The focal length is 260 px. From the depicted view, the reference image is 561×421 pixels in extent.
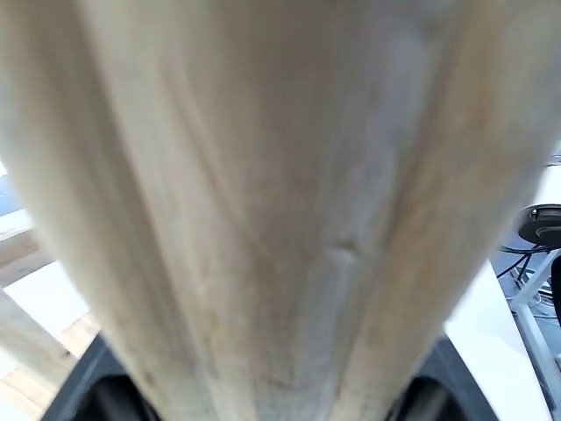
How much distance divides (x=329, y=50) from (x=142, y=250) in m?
0.043

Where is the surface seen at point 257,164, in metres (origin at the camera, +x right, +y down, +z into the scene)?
(-0.004, -0.010, 0.041)

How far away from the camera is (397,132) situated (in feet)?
0.134

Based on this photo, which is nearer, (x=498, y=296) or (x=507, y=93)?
(x=507, y=93)

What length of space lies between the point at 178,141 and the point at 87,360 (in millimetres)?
48

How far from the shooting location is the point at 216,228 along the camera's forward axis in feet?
0.147

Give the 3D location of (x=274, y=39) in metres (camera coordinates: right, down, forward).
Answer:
(-0.001, -0.026, 0.036)

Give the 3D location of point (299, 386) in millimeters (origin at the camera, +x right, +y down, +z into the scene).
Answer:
(4, 32, 54)

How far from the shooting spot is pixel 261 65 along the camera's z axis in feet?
0.122

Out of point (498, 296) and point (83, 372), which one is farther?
point (498, 296)

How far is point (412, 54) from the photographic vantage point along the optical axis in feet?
0.125

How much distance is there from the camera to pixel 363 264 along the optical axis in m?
0.047

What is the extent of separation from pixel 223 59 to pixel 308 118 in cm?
1.4

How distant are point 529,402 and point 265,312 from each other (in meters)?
0.345

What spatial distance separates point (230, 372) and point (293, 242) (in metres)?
0.030

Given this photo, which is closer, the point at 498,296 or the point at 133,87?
the point at 133,87

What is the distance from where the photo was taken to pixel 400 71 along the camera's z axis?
38 mm

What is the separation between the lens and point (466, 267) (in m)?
0.048

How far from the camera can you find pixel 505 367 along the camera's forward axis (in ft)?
0.908

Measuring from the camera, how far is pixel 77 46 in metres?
0.038
